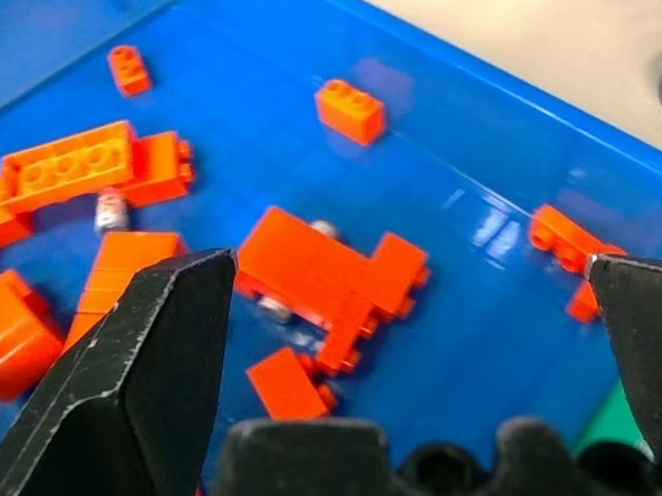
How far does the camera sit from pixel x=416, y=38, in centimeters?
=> Maybe 23.0 centimeters.
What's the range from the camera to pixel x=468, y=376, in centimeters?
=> 19.7 centimeters.
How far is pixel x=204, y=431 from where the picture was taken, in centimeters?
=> 8.0 centimeters, roughly.
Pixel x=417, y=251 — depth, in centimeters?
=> It's roughly 21.4 centimeters from the lens.
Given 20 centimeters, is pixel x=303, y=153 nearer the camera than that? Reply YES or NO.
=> NO
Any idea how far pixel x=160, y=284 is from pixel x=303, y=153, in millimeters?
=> That's roughly 206 millimeters.
